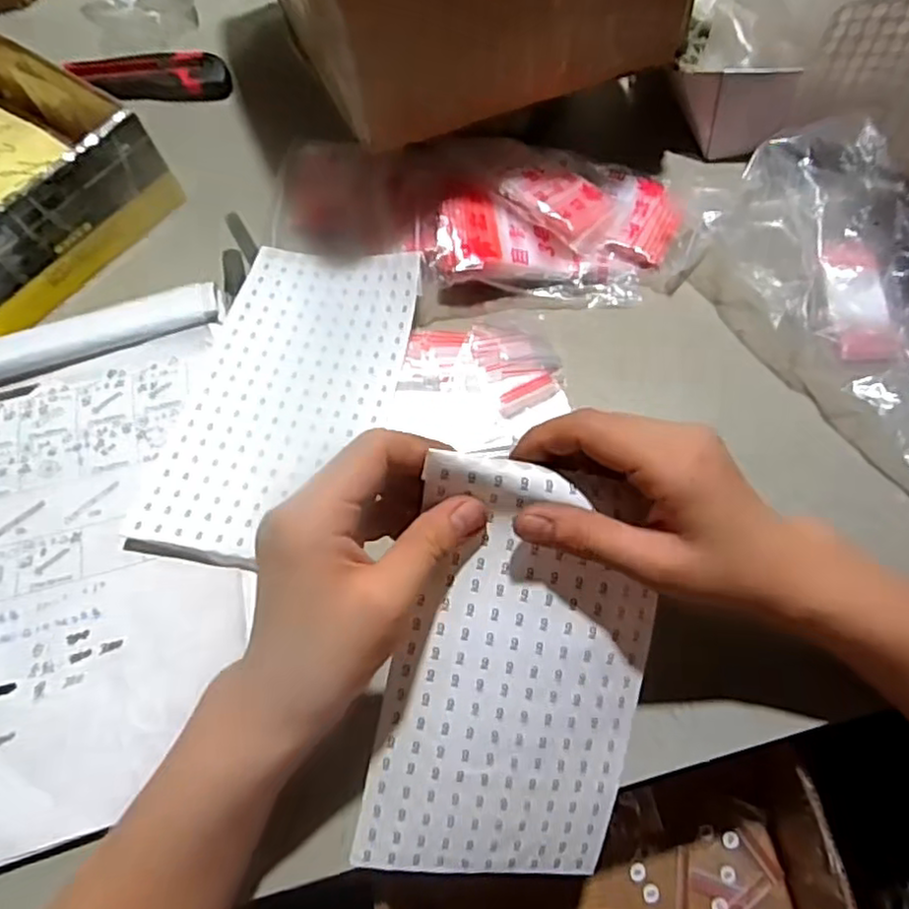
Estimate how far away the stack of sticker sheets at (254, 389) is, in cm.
42.9
